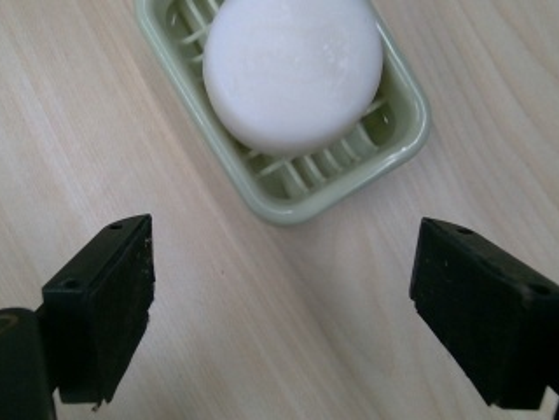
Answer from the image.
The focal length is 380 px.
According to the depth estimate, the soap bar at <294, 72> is 132mm from the camera.
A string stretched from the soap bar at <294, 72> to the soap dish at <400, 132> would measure 57mm.
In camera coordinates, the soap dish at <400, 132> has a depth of 163mm.
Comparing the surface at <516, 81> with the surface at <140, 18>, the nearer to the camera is the surface at <140, 18>.
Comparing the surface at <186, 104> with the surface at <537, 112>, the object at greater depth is the surface at <537, 112>.
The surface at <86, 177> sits 180mm from the camera.
